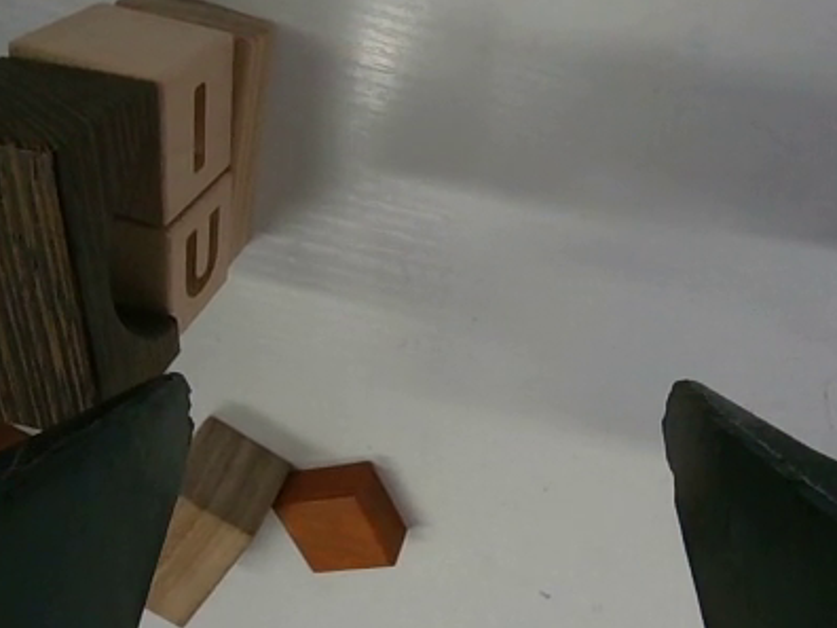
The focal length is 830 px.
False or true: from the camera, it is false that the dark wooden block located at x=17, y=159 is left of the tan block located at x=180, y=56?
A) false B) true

A

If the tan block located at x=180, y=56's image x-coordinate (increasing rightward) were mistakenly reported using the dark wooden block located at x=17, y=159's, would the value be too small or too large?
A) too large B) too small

B

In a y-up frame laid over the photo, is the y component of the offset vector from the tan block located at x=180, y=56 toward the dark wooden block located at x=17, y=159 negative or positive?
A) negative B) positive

A

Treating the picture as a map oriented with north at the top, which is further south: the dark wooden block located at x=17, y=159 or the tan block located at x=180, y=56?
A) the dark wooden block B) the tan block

A

